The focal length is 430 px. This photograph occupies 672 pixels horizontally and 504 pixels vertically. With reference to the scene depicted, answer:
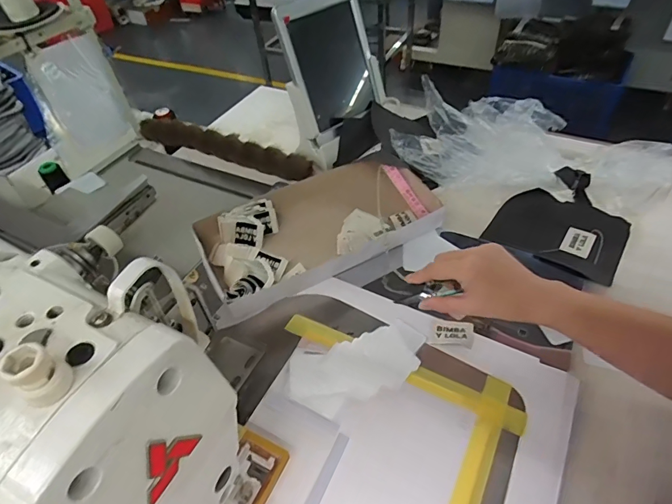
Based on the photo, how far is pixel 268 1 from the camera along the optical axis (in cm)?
212.9

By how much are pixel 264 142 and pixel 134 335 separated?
26.37 inches

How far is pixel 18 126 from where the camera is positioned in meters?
1.350

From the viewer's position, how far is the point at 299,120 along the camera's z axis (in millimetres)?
697

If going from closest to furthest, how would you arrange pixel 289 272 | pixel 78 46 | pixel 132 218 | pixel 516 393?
1. pixel 516 393
2. pixel 289 272
3. pixel 132 218
4. pixel 78 46

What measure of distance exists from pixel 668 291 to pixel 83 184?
2.857 ft

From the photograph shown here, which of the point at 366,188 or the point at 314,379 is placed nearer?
the point at 314,379

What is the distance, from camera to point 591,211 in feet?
2.099

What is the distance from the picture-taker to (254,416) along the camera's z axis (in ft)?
1.428

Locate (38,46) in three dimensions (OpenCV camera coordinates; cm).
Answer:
(-54.1, -37.4, 78.9)

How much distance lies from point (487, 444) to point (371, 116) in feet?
1.668

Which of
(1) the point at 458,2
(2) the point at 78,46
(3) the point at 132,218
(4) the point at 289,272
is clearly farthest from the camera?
(1) the point at 458,2

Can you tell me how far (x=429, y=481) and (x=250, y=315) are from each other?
0.250m

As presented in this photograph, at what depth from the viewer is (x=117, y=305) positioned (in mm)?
216

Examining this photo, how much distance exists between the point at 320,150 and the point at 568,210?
15.31 inches

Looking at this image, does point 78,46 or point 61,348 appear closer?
point 61,348

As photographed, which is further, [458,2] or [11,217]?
[458,2]

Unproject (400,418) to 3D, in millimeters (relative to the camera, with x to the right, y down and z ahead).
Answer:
(64, 164, 427)

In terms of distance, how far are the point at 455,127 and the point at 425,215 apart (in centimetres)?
16.3

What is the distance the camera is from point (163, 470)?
21.4cm

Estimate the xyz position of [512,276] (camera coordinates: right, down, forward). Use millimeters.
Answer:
(173, 24, 427)

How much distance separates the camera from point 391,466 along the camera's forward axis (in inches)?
15.80

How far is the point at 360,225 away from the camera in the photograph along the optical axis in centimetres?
59.4
